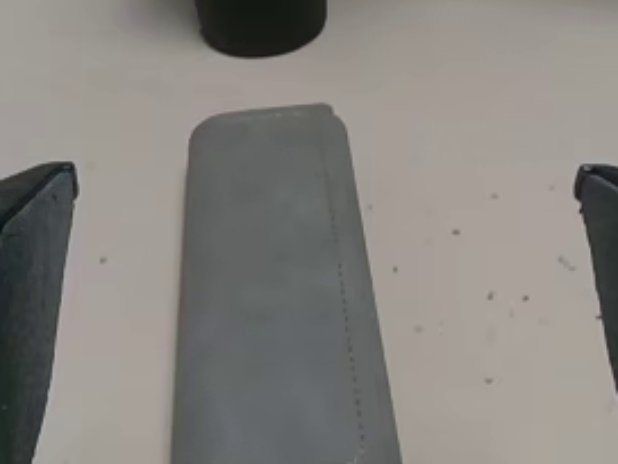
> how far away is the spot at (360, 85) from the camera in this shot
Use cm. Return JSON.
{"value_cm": 37.5}
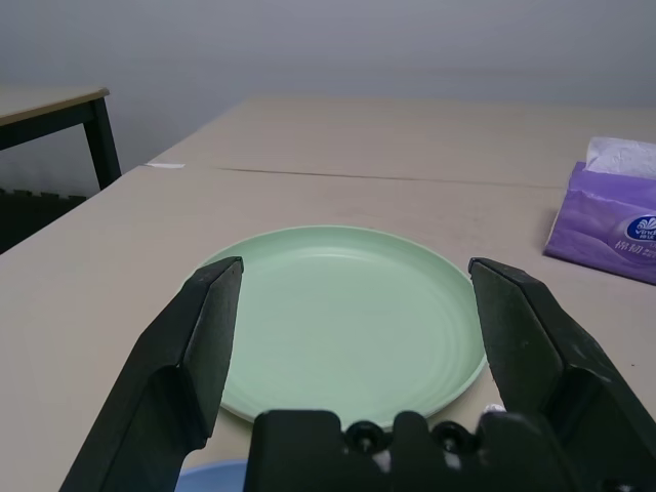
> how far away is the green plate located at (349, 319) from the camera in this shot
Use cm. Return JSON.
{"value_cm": 26.4}
